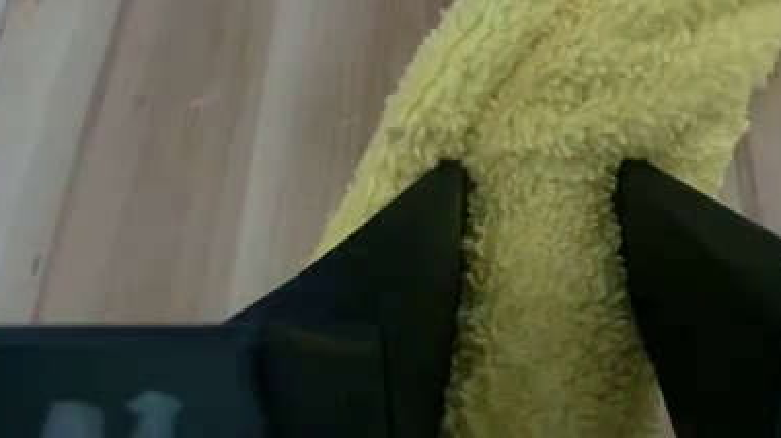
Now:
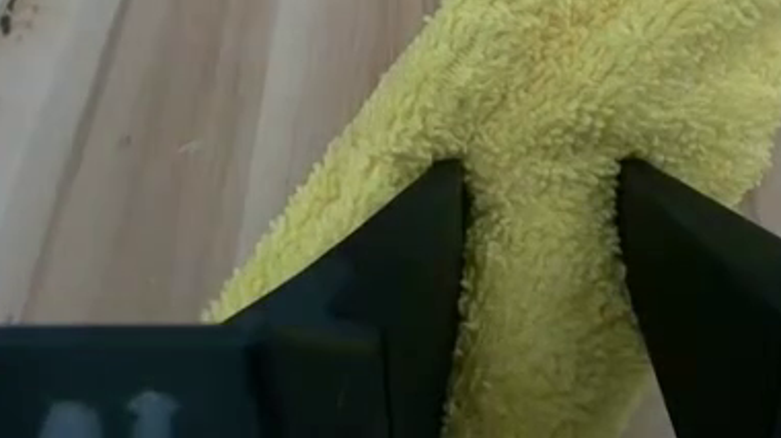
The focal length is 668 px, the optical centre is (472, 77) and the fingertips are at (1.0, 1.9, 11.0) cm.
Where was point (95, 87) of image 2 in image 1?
[111, 48]
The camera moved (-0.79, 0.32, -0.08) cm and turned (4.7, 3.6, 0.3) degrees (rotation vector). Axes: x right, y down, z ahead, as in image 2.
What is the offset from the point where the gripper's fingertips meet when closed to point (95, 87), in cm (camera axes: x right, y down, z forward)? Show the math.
Match in image 1: (111, 48)
Lens distortion: small
With the camera's turn undone = (111, 48) rotated by (-4.7, -3.6, -0.3) degrees = (55, 105)
Parallax in x = 55 - 95 = -40 px
Pixels from centre = 55 - 472 = -417 px
Depth = (focal length * move right - pixels from centre * move ahead) / parallax = (668 * (-0.79) - (-417) * (-0.08)) / (-40) = (-527.72 - 33.36) / (-40) = -561.08 / (-40) = 14.0 cm
Right of the camera = (x - centre x) * depth / focal length = (95 - 472) * 14.0 / 668 = -7.9 cm
Down from the camera = (y - centre y) * depth / focal length = (87 - 77) * 14.0 / 668 = 0.2 cm
Offset = (right, down, depth) - fingertips = (-7.9, 0.2, 14.0) - (1.0, 1.9, 11.0) = (-8.9, -1.7, 3.0) cm
Is that point where the fingertips would close? no
